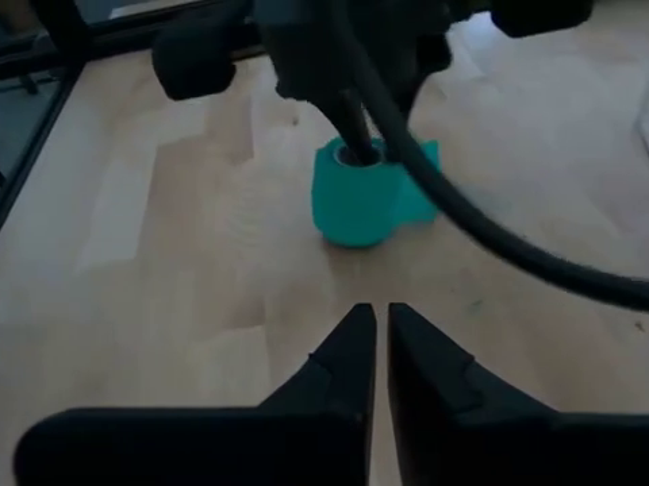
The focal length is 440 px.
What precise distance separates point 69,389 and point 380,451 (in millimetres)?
170

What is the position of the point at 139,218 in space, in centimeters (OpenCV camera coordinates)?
(-13.7, -1.9, 32.8)

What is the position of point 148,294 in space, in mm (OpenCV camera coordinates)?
(-111, 33, 276)

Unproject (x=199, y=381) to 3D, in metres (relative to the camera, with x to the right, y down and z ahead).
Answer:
(-0.065, 0.073, 0.230)

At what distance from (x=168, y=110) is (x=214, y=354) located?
11.39 inches

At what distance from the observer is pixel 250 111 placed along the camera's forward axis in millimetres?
410

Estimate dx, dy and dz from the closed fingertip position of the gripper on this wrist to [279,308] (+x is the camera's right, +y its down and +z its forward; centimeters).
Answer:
(-3.8, 1.9, 14.5)

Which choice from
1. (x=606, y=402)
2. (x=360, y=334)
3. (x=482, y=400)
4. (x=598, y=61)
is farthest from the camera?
(x=598, y=61)

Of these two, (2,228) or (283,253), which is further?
(2,228)

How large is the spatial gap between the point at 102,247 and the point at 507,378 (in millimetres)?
273

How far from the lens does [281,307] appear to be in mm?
255

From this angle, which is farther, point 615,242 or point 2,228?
point 2,228

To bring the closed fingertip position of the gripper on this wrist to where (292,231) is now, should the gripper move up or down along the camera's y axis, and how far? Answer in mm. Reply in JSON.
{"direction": "up", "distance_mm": 27}

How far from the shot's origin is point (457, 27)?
46.7 centimetres

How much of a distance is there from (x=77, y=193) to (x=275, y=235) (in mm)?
185

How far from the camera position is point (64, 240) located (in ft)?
1.061

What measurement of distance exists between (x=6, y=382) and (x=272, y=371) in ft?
0.506

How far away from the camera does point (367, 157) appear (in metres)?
0.240

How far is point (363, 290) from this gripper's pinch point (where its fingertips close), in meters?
0.146

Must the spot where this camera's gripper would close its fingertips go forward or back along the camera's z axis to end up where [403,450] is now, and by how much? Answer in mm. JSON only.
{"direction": "back", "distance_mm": 28}

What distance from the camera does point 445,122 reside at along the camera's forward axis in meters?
0.356

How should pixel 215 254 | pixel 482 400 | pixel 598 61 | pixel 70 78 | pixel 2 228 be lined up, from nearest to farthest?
pixel 482 400
pixel 215 254
pixel 2 228
pixel 598 61
pixel 70 78

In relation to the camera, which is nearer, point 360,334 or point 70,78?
point 360,334

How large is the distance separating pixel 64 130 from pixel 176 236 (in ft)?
0.752

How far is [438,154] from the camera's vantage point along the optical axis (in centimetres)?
30.7

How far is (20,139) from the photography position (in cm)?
43.6

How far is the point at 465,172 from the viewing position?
31.2cm
